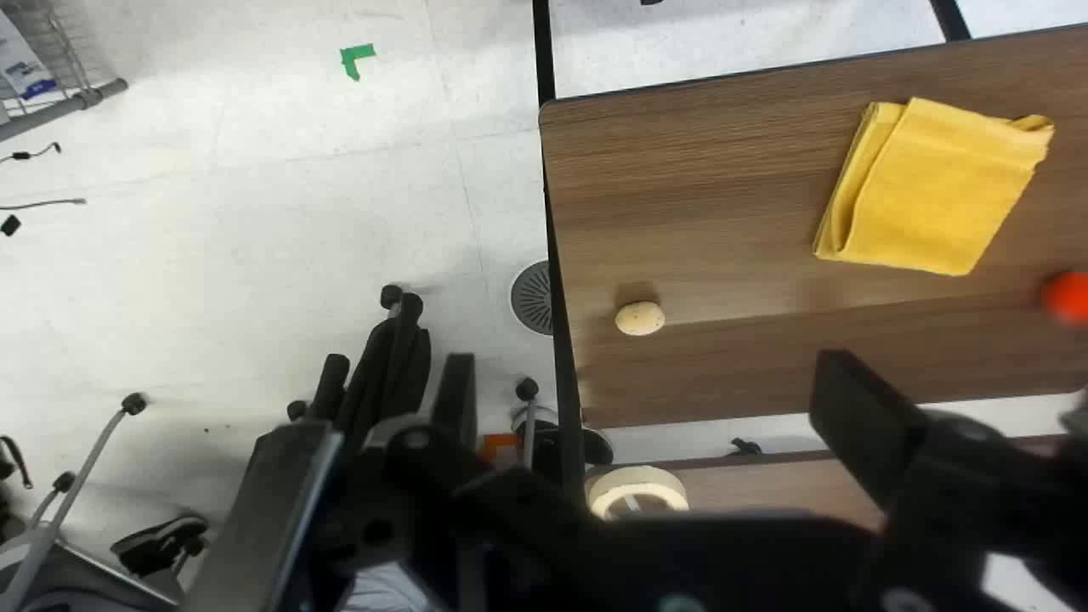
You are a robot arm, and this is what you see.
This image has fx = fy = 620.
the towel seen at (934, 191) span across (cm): 18.8
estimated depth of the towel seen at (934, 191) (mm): 650
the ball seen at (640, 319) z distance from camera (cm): 75.4
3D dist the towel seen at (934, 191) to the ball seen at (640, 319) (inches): 13.3
